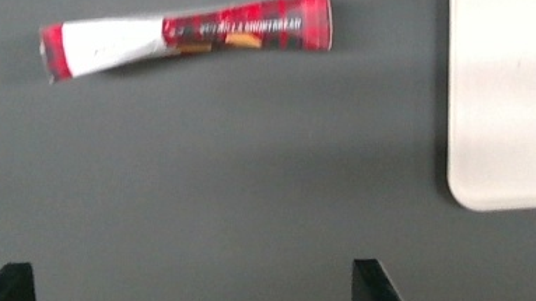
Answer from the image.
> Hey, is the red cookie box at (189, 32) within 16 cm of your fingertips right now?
no
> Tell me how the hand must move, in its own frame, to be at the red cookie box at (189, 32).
1.5 cm left, 5.7 cm up and 23.2 cm forward
